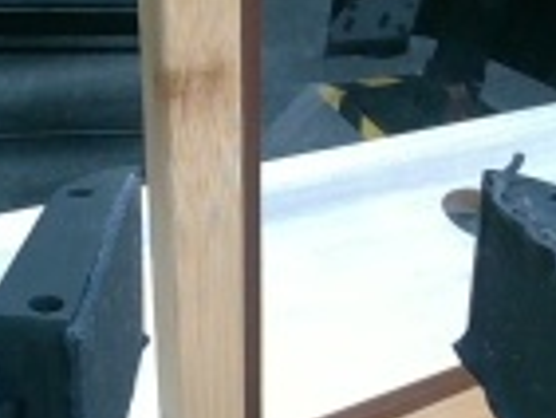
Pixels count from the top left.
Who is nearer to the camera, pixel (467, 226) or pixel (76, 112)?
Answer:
Pixel (467, 226)
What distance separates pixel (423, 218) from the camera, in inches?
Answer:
About 9.4 inches
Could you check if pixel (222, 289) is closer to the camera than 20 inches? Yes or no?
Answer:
Yes
